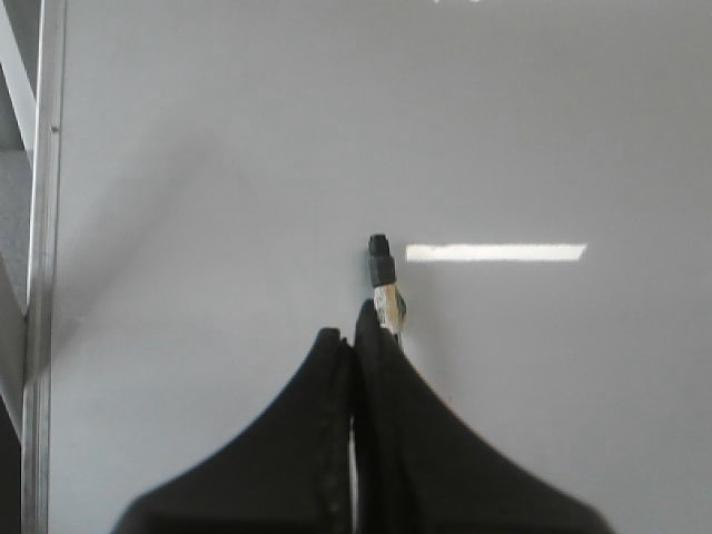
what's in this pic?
Dark gripper fingers reach toward a black-capped marker on a plain, glossy grey-white surface with a bright light reflection and a metal edge on the left.
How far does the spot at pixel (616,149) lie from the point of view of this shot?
Around 17.5 inches.
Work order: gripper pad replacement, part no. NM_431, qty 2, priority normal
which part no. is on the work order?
The part number is NM_431.
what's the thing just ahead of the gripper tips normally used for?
It looks like a marker, which is used for writing or drawing.
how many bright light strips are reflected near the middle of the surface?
There is one bright strip reflected there.
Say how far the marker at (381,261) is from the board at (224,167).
Around 6.2 inches.
